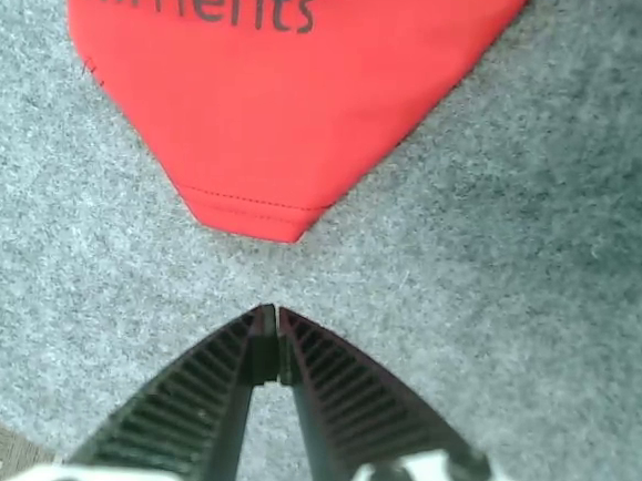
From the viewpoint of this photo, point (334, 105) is 17.7cm away.
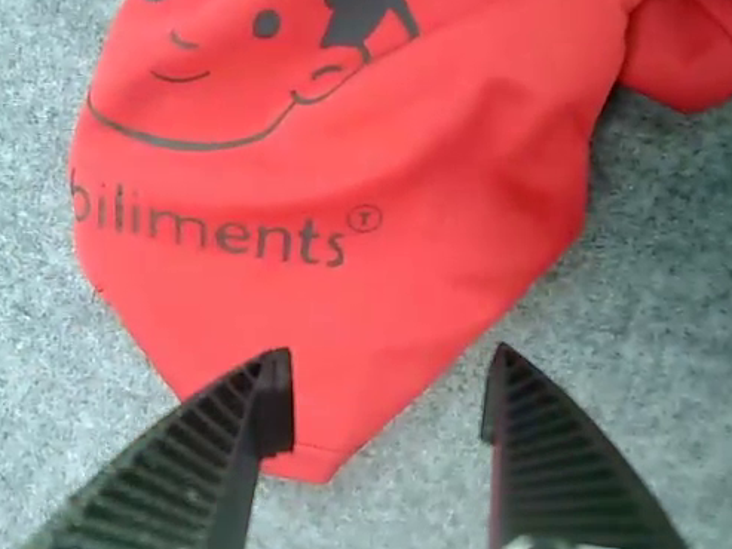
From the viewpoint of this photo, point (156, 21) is 20.3cm away.
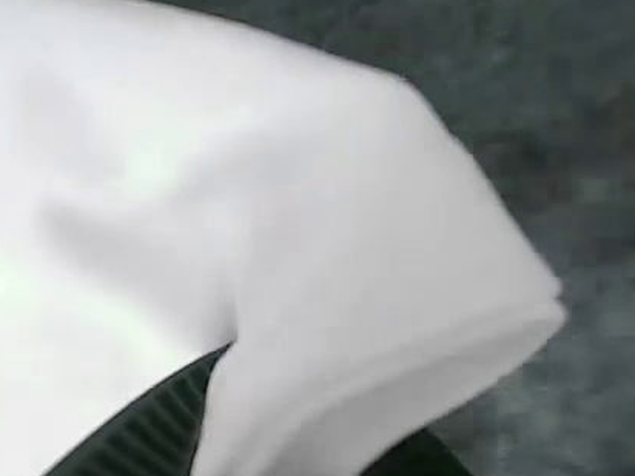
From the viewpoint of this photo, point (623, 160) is 12.9cm away.
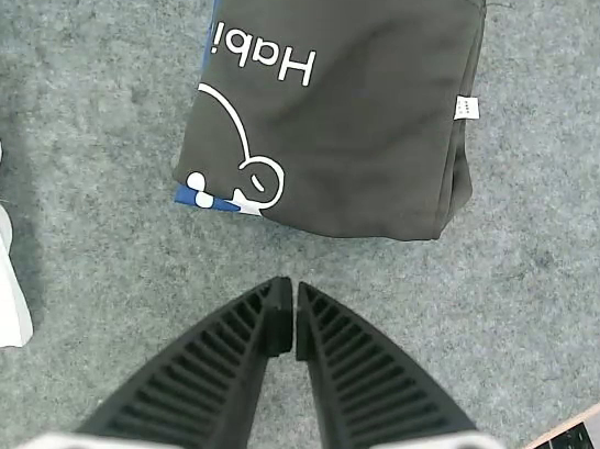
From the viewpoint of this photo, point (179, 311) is 28.6cm away.
